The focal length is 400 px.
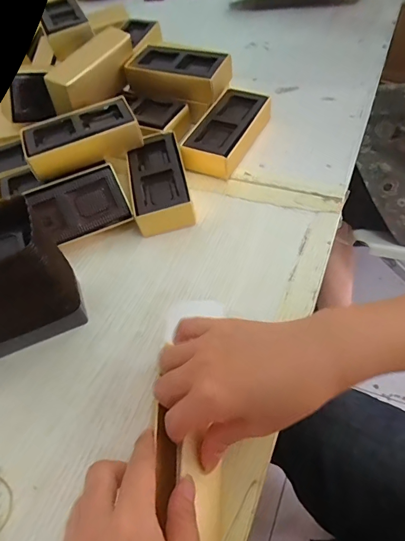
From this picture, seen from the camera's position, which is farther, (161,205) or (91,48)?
(91,48)

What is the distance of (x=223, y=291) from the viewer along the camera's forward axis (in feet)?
1.14

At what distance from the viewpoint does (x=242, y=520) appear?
25.1 cm

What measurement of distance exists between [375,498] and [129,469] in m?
0.30

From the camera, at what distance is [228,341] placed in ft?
0.81

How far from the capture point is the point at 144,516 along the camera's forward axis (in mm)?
200

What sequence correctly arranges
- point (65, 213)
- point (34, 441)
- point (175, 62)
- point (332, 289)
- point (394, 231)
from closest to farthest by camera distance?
1. point (34, 441)
2. point (65, 213)
3. point (175, 62)
4. point (394, 231)
5. point (332, 289)

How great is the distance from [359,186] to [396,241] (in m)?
0.12

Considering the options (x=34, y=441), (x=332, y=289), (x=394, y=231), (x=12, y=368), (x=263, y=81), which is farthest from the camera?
(x=332, y=289)

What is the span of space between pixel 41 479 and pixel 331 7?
719 millimetres

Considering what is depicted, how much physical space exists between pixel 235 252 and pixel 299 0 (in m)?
0.52

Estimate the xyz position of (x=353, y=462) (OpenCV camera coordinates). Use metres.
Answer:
(0.164, 0.208, 0.430)

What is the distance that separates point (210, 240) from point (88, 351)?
0.491 feet

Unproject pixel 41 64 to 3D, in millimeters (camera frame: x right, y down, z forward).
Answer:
(-201, -258, 496)

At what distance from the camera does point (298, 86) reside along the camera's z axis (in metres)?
0.50

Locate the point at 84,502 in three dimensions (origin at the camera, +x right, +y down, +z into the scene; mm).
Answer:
(-64, 125, 214)

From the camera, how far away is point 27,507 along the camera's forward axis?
270 millimetres

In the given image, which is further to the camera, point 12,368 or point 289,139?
point 289,139

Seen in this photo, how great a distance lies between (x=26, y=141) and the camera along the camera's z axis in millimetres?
398

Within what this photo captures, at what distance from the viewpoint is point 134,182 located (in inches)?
15.40

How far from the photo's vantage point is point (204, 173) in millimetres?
429

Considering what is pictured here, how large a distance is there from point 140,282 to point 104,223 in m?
0.07

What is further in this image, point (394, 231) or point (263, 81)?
point (394, 231)
